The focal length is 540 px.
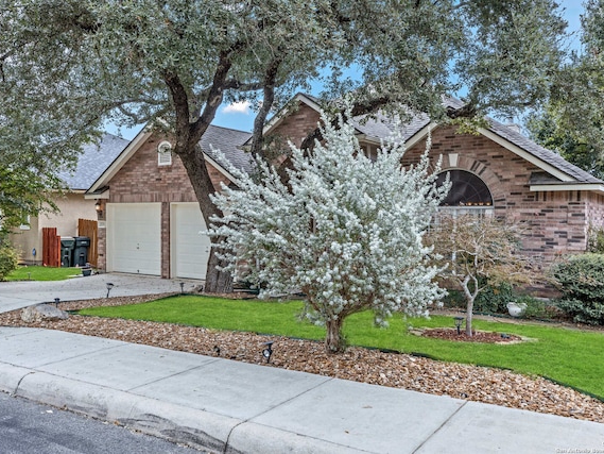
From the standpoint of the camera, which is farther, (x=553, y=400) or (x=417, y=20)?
(x=417, y=20)

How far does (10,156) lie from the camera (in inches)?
444

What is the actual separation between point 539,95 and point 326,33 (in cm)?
410

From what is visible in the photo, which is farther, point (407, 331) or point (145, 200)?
point (145, 200)

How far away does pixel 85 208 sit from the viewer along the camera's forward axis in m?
21.8

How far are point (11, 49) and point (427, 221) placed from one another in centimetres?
688

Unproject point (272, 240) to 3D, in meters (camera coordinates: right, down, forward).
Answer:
(-0.29, 0.14, 5.36)

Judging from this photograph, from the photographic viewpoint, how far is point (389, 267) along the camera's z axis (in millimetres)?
5157

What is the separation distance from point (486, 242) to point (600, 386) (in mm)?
3426

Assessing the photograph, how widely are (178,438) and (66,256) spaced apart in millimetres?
17651

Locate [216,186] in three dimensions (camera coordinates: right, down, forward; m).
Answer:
(-2.41, -1.13, 15.14)

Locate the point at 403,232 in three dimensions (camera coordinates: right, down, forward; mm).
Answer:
(1004, 52, 5312)

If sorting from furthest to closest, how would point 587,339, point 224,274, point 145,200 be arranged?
point 145,200, point 224,274, point 587,339

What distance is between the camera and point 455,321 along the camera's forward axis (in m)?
8.23

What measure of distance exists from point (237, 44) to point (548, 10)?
574 centimetres

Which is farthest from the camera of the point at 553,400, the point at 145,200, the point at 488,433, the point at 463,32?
the point at 145,200

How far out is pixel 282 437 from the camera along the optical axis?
409cm

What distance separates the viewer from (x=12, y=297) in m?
11.4

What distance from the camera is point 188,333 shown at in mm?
7984

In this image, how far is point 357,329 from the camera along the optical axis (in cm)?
835

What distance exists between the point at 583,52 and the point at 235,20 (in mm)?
6727

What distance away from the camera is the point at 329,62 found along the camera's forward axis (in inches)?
413
